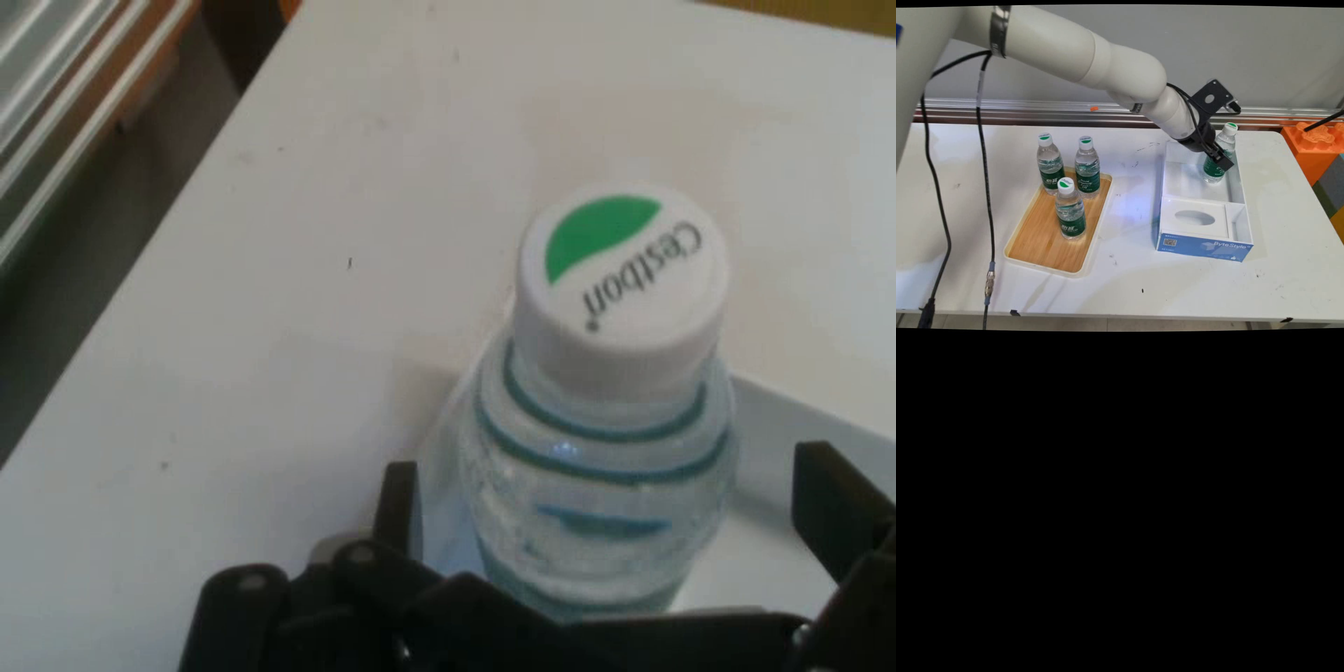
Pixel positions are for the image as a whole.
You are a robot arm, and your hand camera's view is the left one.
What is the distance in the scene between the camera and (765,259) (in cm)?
34.5

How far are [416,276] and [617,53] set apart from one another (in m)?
0.153

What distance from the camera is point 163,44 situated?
540 millimetres

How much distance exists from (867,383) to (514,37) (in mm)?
228

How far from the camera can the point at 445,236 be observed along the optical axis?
364mm

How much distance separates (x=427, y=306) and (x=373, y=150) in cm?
8.8

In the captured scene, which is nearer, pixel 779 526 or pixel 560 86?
pixel 779 526

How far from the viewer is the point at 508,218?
36.6 centimetres

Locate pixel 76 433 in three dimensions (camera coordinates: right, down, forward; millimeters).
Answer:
(-145, 38, 333)

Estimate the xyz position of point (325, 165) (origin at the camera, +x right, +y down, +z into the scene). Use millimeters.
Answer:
(-56, -78, 388)

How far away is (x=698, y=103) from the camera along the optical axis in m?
0.387

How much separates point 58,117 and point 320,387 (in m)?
0.255

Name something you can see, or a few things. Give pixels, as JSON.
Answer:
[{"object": "bottle", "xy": [604, 420]}, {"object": "cap", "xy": [622, 278]}]

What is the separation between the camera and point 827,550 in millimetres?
153

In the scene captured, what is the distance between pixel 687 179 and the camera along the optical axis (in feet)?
1.205

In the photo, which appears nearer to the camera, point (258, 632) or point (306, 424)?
point (258, 632)

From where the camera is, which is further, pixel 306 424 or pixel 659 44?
pixel 659 44

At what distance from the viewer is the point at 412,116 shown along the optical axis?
1.307 ft
